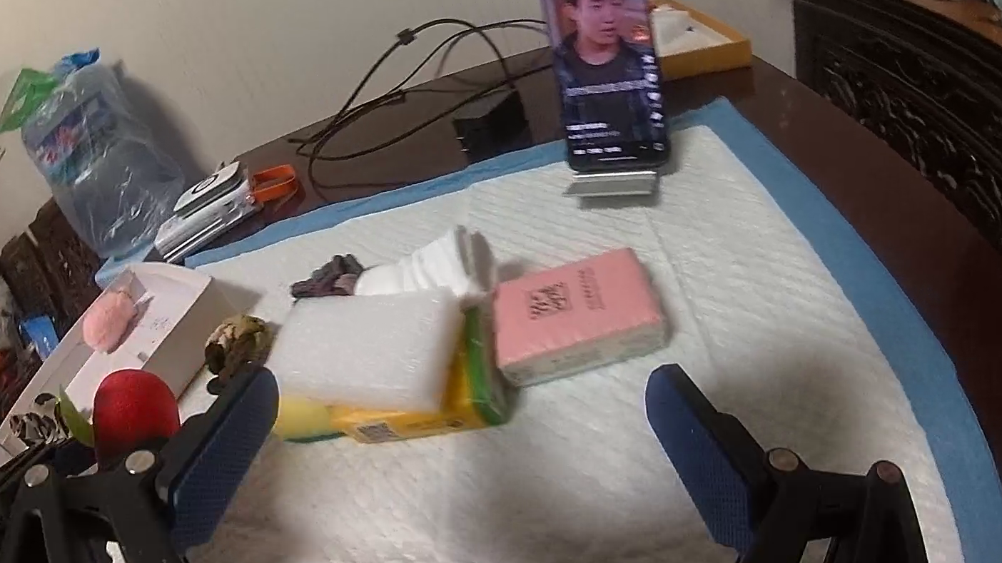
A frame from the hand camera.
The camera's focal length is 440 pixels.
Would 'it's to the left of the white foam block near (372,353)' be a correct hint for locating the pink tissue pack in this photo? no
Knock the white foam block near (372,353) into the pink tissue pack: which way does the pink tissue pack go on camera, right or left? right
